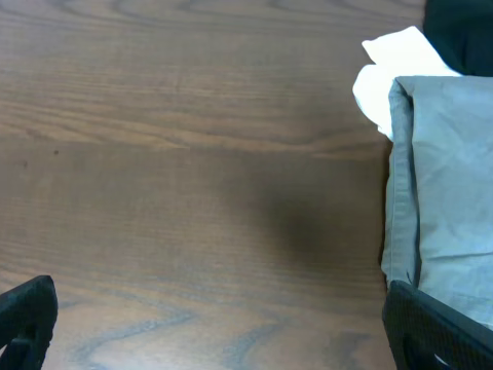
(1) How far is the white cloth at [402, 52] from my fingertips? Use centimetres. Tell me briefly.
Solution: Something like 45 cm.
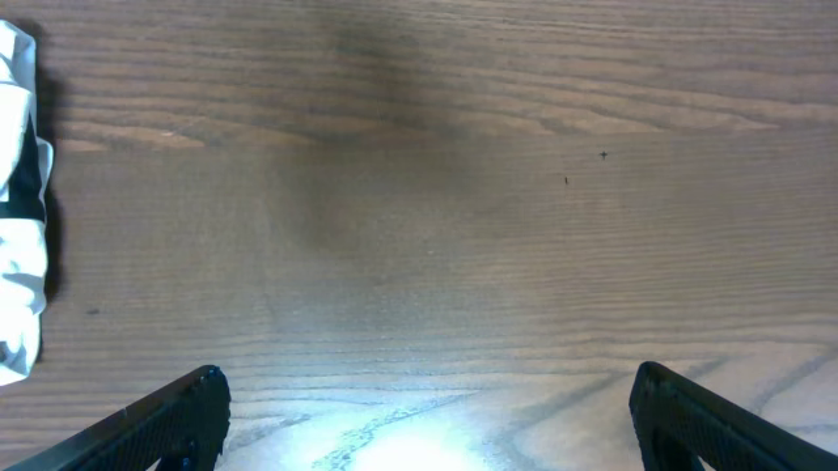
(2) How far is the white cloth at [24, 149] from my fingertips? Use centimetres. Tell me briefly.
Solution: Something like 29 cm.
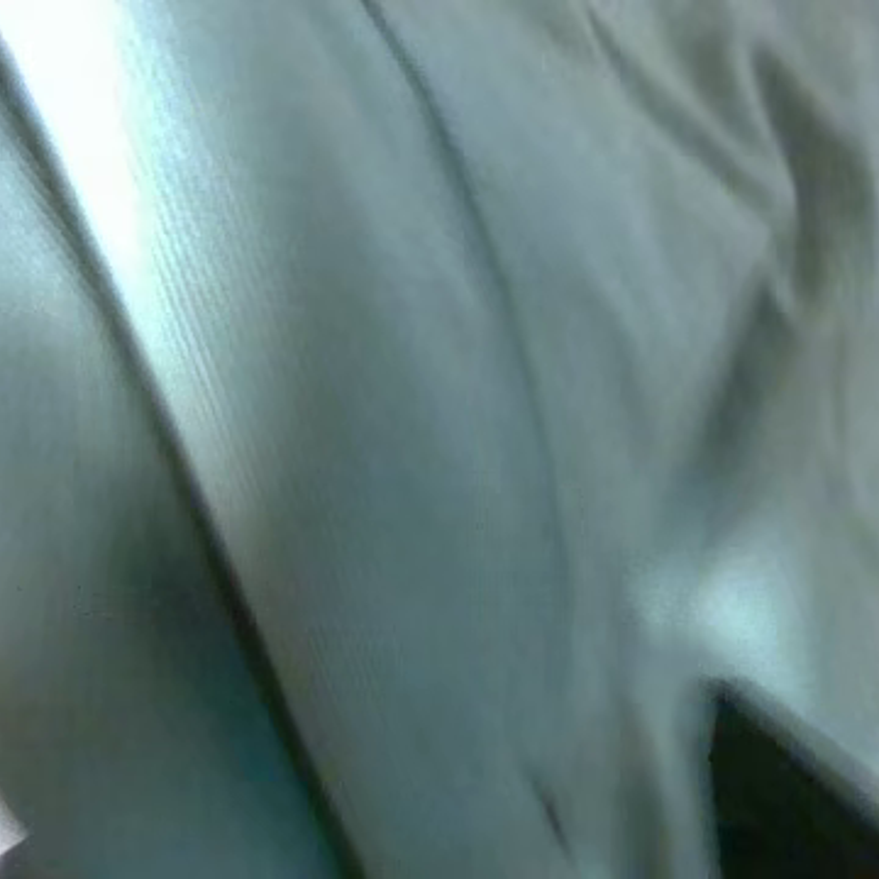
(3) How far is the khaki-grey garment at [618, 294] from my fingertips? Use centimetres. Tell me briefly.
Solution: Something like 18 cm.
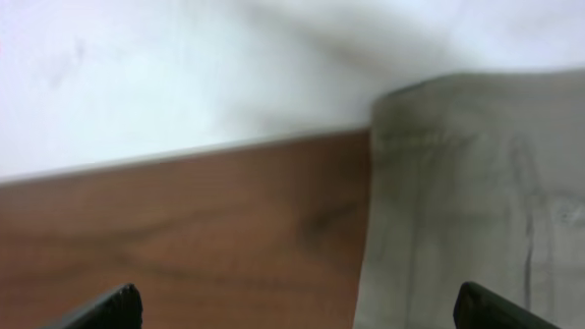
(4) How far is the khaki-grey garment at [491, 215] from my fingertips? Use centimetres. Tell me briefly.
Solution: Something like 22 cm.
